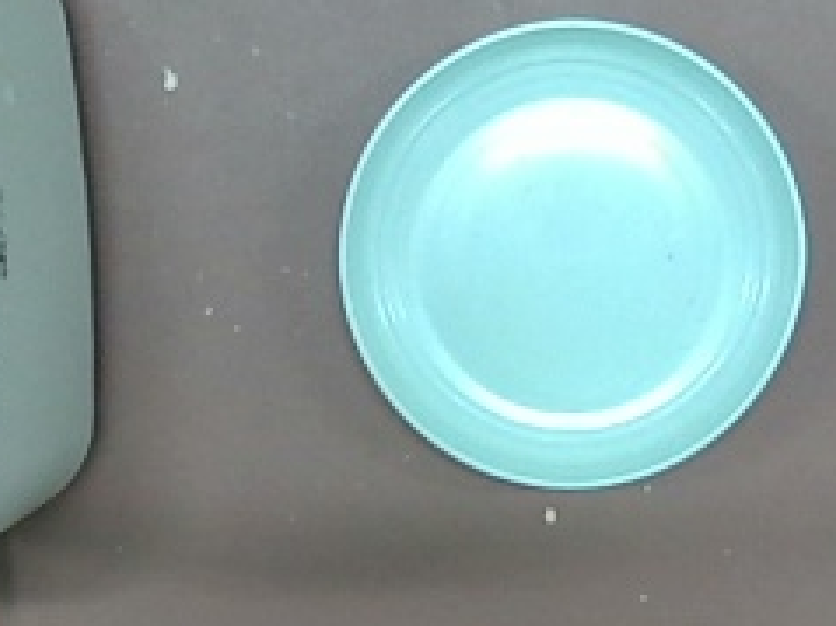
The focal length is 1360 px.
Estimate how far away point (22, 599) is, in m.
0.617
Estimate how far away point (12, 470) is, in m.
0.489
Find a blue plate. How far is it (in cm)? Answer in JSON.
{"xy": [571, 215], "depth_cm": 58.9}
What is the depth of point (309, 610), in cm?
62.2
